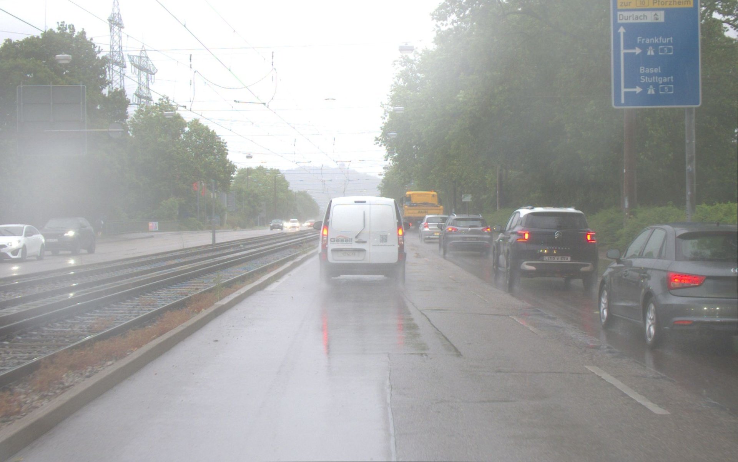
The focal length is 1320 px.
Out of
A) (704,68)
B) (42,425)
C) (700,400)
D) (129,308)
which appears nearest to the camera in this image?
(42,425)

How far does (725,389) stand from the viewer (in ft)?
44.2

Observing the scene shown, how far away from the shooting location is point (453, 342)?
15.5 metres

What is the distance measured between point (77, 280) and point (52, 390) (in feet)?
70.8

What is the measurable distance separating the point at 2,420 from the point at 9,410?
0.15 metres

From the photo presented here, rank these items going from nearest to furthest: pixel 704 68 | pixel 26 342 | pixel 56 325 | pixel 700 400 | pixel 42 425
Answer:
pixel 42 425, pixel 700 400, pixel 26 342, pixel 56 325, pixel 704 68

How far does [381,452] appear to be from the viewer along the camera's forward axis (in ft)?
26.7

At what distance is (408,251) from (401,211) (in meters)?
0.79

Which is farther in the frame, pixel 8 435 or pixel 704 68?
pixel 704 68

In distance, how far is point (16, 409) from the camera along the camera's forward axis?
1038 centimetres

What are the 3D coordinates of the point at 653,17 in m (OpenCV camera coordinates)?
(8.48, -6.13, 38.99)

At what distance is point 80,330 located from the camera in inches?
738

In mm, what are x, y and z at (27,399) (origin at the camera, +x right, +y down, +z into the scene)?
(-2746, 1394, 10683)

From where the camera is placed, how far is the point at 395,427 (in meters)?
9.26

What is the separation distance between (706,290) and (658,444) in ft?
16.7

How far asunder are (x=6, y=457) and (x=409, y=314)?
705 inches

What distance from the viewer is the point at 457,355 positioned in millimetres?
13850

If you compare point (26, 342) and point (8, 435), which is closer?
point (8, 435)

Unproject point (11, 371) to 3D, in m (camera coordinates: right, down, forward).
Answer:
(-3.70, 1.50, 13.72)

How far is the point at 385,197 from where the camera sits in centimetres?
2553

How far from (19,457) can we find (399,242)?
58.4 ft

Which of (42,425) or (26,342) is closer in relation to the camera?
(42,425)

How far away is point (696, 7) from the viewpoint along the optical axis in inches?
1531
